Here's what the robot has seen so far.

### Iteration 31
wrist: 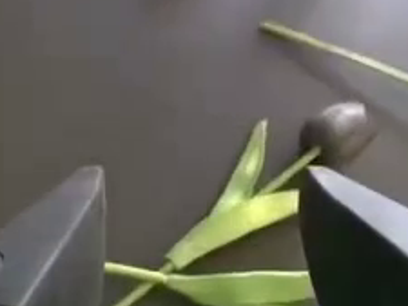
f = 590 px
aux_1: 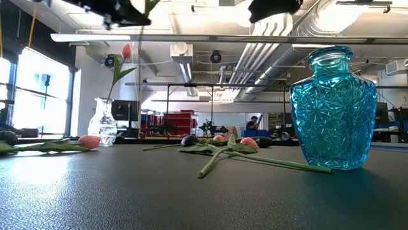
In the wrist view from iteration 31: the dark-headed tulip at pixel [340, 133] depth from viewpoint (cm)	35.2

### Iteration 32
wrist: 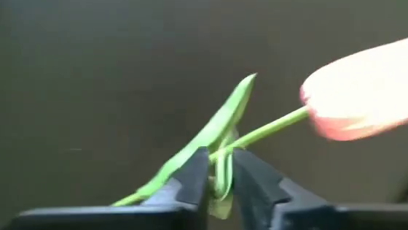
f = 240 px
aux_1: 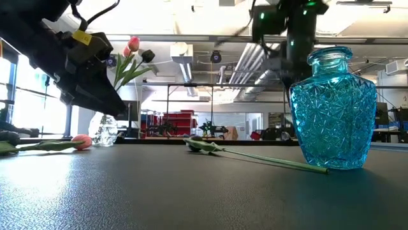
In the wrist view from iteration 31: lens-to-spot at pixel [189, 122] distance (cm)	36.7
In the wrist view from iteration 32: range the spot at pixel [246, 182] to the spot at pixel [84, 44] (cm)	17.3
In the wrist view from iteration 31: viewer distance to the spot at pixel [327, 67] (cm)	41.7
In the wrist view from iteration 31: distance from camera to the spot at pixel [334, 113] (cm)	36.1
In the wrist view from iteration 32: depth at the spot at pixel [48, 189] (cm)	19.9
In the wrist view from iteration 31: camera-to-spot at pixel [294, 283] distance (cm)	31.3
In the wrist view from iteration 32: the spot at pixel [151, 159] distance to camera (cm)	20.6
